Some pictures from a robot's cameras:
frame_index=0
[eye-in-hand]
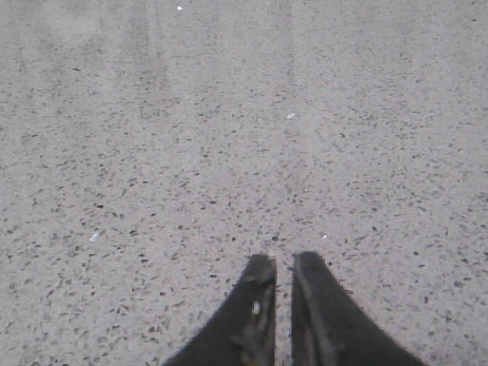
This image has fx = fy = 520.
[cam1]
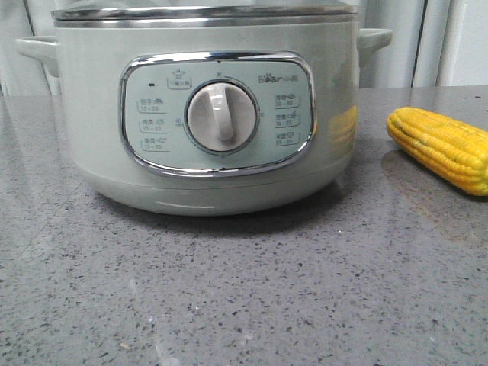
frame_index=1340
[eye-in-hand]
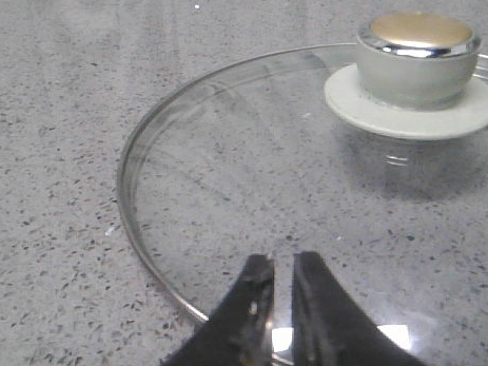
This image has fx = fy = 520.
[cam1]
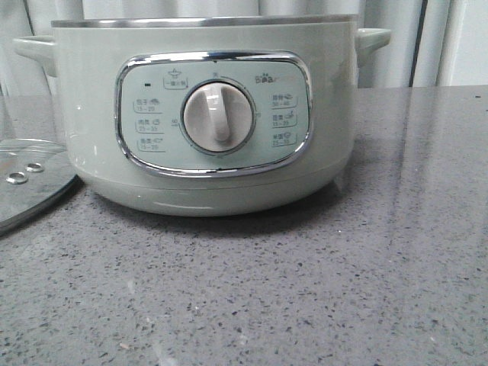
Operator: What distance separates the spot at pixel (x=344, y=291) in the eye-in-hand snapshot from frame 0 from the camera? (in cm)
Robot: I'd say 9.4 cm.
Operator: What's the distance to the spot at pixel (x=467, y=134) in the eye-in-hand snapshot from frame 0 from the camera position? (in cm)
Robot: About 24.8 cm.
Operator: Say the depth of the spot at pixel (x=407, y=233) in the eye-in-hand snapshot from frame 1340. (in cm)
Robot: Approximately 19.5 cm.
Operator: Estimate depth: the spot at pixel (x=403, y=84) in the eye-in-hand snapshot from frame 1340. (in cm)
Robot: It's about 19.4 cm away.
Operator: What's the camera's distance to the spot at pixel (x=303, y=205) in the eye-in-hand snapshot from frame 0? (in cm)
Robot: 21.1 cm.
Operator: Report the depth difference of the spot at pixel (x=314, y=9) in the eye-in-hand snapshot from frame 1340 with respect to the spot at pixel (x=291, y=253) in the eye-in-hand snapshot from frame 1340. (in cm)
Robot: It's 23.1 cm farther away.
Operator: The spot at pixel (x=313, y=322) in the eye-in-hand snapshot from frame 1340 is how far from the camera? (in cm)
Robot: Maybe 8.4 cm.
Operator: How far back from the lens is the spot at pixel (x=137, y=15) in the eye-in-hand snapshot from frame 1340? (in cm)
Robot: The depth is 41.6 cm.
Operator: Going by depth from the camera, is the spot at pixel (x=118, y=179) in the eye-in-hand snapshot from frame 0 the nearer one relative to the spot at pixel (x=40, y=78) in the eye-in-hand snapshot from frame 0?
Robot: yes
